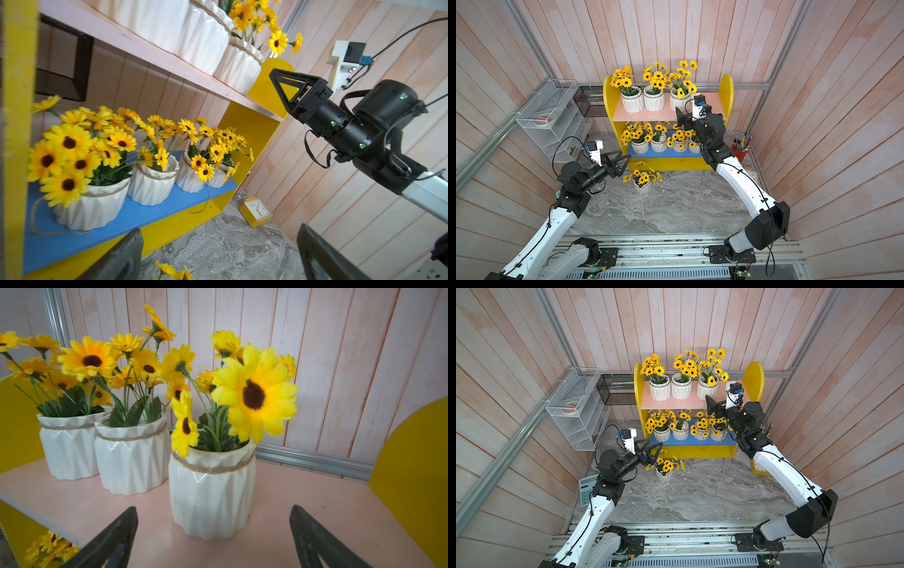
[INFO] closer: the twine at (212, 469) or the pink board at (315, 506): twine
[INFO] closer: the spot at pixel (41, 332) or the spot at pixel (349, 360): spot at pixel (349, 360)
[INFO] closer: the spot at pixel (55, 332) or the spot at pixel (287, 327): spot at pixel (287, 327)
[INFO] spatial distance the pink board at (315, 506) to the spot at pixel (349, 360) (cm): 31
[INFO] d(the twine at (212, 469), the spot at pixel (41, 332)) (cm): 81
